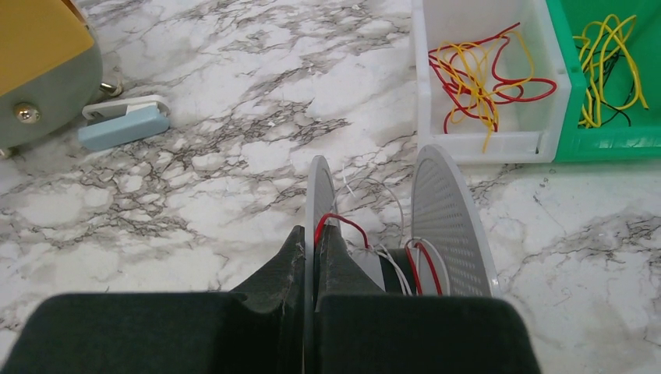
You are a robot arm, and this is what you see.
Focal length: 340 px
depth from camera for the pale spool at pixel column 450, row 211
6.1 inches

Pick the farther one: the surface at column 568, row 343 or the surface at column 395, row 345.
the surface at column 568, row 343

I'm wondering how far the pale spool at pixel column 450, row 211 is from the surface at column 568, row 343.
8.2 inches

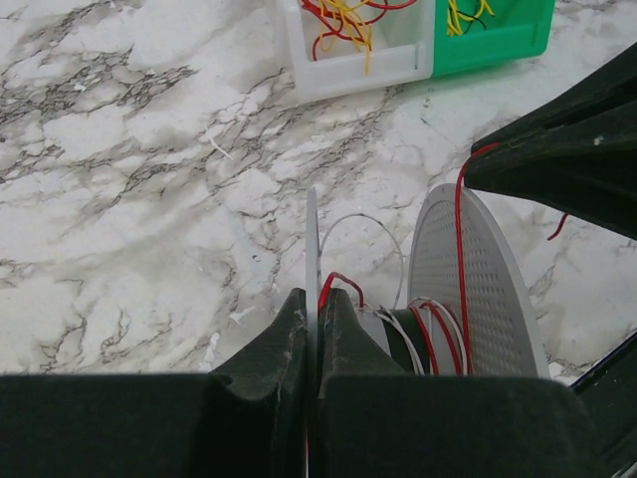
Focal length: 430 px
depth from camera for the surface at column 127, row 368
11.5 inches

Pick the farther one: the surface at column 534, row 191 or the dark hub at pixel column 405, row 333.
the dark hub at pixel column 405, row 333

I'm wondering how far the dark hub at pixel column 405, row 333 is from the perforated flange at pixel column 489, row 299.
2.1 inches

